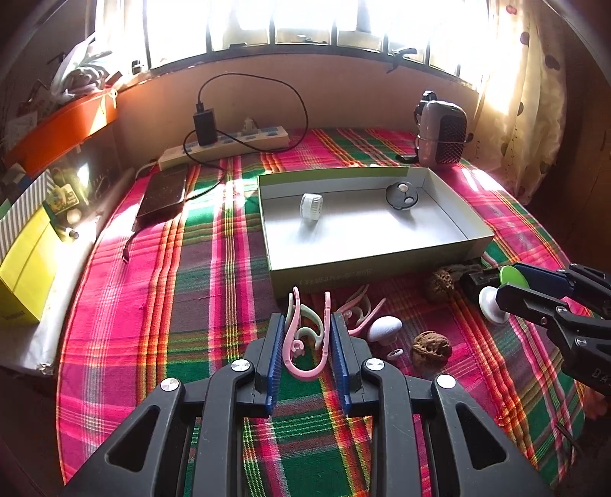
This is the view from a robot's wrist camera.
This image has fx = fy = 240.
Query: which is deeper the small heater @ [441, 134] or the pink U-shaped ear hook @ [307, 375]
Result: small heater
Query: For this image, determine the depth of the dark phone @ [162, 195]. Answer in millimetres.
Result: 281
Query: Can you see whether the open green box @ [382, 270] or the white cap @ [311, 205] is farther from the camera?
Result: white cap
